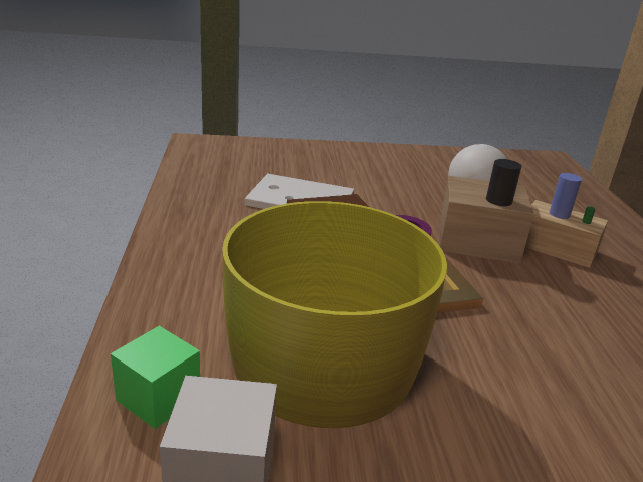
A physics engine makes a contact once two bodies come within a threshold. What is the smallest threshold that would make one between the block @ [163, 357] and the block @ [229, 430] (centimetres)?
2.1

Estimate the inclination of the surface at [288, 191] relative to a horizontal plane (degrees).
1

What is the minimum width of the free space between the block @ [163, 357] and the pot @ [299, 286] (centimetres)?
2.1

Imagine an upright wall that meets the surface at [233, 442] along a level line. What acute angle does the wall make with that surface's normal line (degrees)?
0

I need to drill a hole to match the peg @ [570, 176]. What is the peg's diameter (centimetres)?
2.0

